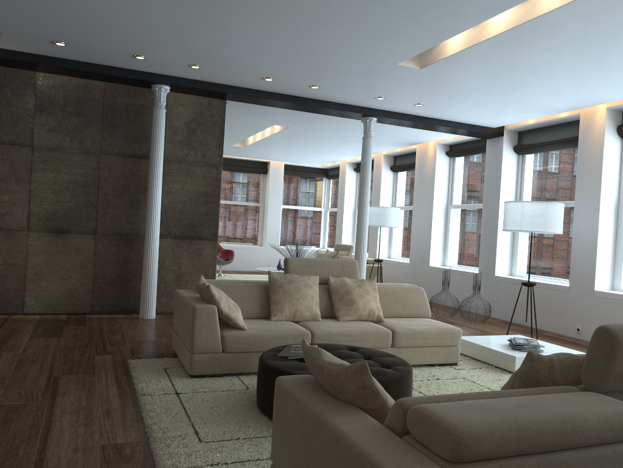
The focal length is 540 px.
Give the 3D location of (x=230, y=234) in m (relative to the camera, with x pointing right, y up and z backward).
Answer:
(-2.19, -0.01, -14.63)

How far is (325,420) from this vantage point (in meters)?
1.85

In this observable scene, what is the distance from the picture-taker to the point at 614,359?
1.98m

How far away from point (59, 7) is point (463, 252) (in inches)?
297

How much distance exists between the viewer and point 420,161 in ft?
35.2

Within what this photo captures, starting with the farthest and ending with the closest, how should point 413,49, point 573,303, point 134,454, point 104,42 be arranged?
1. point 573,303
2. point 104,42
3. point 413,49
4. point 134,454

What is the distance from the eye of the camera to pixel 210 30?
4.95 meters

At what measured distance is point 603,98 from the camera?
6426mm

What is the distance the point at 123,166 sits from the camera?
6.82 m

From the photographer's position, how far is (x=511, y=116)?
25.1 ft

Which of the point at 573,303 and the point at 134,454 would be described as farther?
the point at 573,303

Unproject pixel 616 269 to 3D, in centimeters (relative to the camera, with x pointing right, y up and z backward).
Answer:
(395, -46, -699)

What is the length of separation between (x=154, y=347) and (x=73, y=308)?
2.01 meters

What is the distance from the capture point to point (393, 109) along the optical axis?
7682 millimetres

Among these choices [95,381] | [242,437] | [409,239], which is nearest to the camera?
[242,437]

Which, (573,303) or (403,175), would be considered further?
(403,175)

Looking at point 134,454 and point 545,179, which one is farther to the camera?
point 545,179

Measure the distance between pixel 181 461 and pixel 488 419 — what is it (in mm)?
1732

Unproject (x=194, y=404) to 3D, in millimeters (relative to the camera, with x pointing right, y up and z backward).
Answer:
(-778, -1134, -3585)

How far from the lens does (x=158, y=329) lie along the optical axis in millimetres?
6091

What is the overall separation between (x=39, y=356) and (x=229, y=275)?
8.28 m

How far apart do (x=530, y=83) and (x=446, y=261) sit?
4.82 meters

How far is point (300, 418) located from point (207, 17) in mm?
3766
